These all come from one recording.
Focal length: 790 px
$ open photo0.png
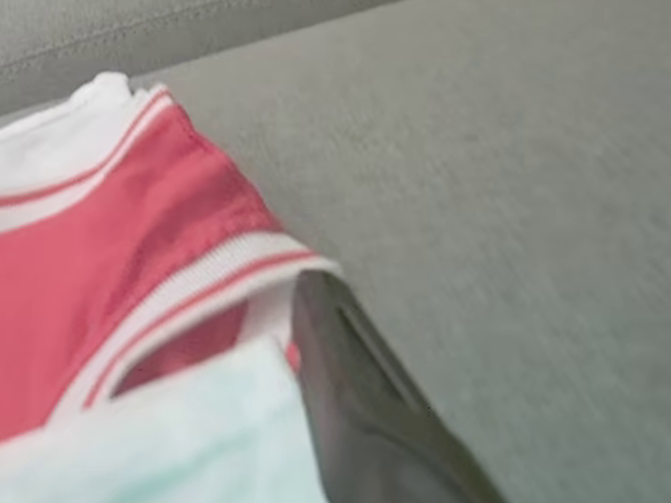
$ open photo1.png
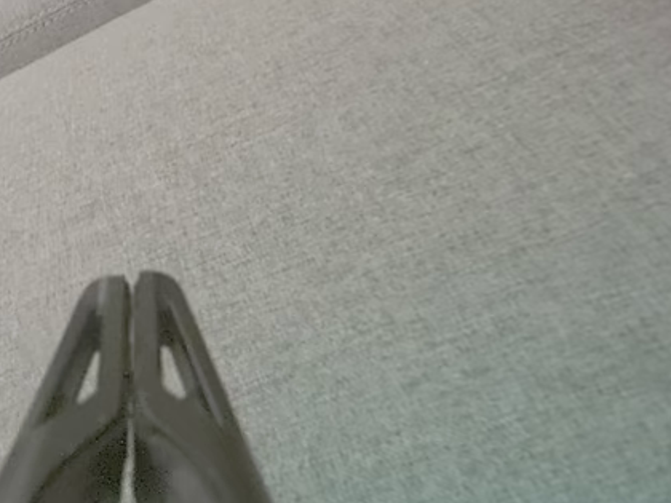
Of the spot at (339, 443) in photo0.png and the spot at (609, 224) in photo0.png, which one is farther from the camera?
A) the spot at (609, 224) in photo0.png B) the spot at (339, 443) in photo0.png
A) the spot at (609, 224) in photo0.png
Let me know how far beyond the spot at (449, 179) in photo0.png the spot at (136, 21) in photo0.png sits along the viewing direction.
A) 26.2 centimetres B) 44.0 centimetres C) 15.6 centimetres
A) 26.2 centimetres
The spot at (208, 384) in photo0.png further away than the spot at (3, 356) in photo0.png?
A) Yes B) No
B) No
